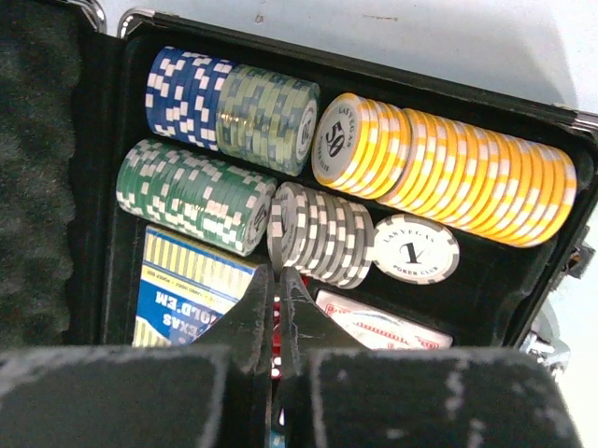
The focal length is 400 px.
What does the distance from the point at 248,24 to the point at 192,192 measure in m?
0.088

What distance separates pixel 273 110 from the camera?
0.156 meters

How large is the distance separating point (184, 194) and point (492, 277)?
0.142 meters

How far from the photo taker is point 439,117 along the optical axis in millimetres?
157

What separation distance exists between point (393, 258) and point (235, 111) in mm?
96

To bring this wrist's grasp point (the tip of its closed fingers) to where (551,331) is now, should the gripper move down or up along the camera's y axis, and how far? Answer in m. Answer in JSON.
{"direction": "down", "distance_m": 0.034}

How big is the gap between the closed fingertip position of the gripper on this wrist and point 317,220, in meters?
0.033

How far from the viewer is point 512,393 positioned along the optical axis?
0.032 m

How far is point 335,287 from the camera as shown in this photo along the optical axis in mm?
194

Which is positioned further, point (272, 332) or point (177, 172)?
point (177, 172)

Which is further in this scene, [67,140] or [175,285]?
[175,285]

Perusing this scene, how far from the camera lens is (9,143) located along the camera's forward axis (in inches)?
6.53

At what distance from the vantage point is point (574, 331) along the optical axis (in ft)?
0.638

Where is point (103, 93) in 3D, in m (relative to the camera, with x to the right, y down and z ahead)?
(-0.090, -0.060, 0.181)

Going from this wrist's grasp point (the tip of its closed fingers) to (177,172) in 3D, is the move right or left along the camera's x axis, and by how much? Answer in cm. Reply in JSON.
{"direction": "left", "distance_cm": 4.8}

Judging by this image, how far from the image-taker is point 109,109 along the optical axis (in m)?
0.183

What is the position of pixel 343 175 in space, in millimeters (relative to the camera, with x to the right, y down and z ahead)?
(18, -20, 162)

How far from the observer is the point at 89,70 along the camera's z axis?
0.178 metres

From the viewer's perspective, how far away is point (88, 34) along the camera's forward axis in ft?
0.567

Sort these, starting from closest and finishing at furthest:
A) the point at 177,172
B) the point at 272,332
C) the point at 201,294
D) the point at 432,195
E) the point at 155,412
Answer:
the point at 155,412 < the point at 272,332 < the point at 432,195 < the point at 177,172 < the point at 201,294

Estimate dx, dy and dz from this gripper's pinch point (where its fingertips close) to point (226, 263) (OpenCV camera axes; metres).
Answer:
(-0.029, 0.002, 0.053)

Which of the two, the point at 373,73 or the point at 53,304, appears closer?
the point at 373,73

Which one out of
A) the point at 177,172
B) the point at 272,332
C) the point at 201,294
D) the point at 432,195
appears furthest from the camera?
the point at 201,294

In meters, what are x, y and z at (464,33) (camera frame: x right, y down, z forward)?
(0.070, -0.081, 0.172)

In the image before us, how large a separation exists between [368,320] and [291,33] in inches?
5.56

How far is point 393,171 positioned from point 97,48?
140 millimetres

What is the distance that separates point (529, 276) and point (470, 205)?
0.035 m
